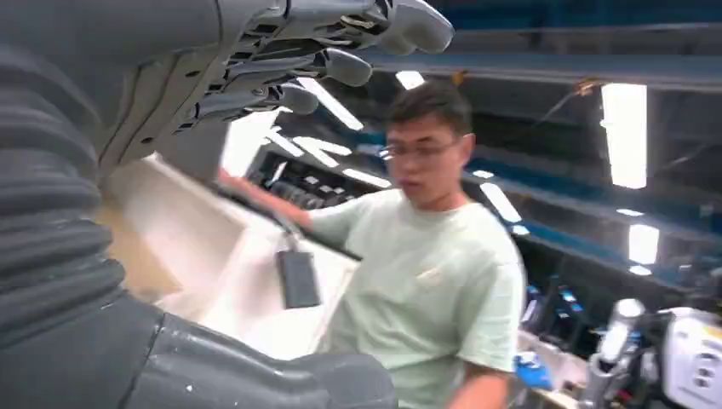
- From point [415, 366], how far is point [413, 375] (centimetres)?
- 1.8 cm.
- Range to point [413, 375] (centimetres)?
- 70.1 cm.
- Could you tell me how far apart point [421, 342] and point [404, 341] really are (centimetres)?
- 3.2 cm.
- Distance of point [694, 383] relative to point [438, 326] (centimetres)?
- 137.1 cm.
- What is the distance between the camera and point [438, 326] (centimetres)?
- 68.4 cm.
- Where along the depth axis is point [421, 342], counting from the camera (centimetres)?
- 69.4 cm.
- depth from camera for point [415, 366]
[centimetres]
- 70.0 cm.
